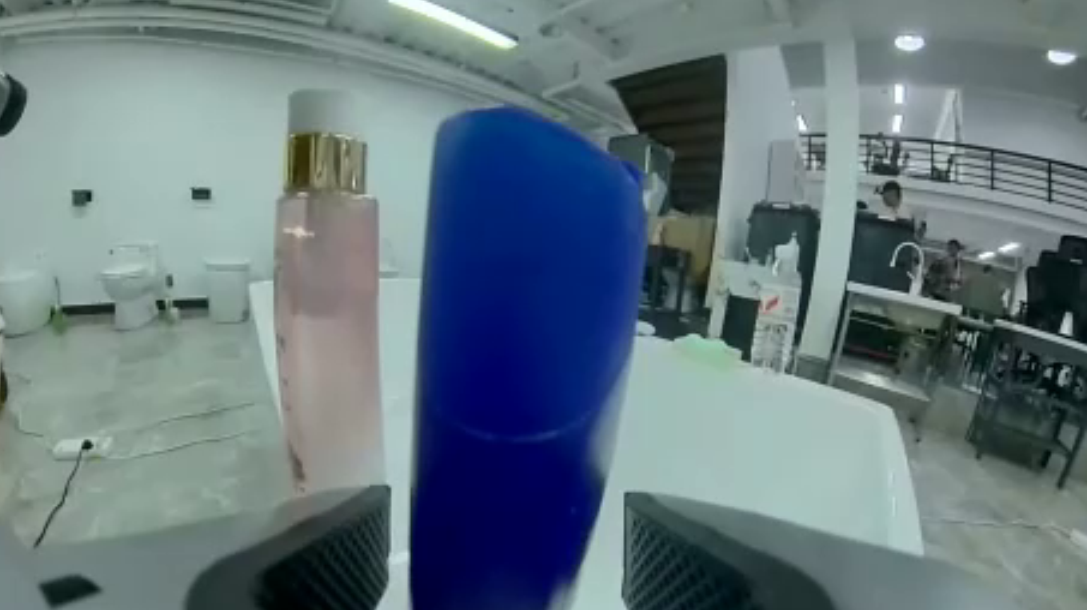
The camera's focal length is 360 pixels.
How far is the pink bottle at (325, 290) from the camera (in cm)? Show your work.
Actual span ≈ 4.5 cm
Edges: (275, 292), (379, 289)
Span in the image = √((379 − 275)² + (292 − 289)²) = 104 px
Distance = focal length × actual span / span in the image = 360 × 4.5 / 104 = 15.6 cm
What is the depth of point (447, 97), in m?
3.830
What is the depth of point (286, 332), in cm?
14.4
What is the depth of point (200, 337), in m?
2.127
